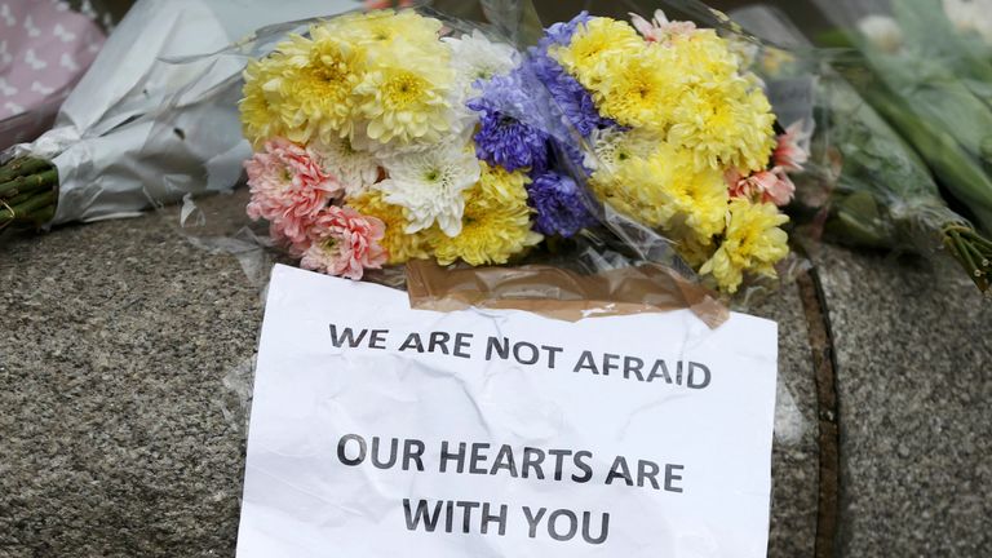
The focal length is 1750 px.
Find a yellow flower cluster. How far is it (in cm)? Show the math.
Location: (680, 142)
Edge pixels: (607, 18), (760, 274)
Apparent size = √((760 − 607)² + (274 − 18)²) = 298 px
Actual size ≈ 16.5 cm
Depth = focal length × actual size / apparent size = 1750 × 16.5 / 298 = 96.9 cm
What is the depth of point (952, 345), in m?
1.033
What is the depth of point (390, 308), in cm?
96.7
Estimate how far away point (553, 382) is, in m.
0.952
